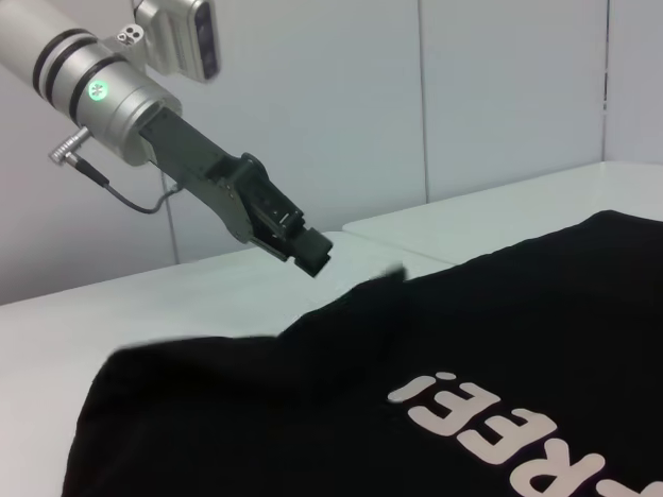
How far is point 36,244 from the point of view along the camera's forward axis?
0.787 metres

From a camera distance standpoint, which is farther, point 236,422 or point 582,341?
point 582,341

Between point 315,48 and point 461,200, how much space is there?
1.056ft

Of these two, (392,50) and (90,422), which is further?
(392,50)

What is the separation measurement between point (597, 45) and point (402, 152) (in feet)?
1.402

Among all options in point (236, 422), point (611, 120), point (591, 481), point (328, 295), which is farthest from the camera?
point (611, 120)

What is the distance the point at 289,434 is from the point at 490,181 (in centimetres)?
77.7

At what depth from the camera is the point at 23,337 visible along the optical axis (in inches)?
24.20

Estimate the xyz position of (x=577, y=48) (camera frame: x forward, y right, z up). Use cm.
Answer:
(109.4, 41.7, 34.0)

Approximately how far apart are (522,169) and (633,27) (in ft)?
0.972

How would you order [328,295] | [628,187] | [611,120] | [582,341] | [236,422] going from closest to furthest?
[236,422], [582,341], [328,295], [628,187], [611,120]

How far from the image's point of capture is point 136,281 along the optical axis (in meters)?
0.753

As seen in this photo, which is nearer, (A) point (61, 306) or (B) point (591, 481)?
(B) point (591, 481)

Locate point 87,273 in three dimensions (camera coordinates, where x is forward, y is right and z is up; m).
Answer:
(0.820, -0.306, -0.031)

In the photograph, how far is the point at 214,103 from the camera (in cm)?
84.0

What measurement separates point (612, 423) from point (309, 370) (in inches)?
7.90

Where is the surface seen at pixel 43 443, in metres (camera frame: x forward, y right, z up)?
(0.425, -0.187, -0.127)

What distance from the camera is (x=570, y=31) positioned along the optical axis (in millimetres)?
1078

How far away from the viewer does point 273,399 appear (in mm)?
430

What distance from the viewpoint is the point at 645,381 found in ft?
1.362

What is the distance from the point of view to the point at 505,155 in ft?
3.534

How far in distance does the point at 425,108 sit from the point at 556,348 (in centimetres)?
58.7

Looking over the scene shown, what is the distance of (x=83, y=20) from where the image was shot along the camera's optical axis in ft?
2.490
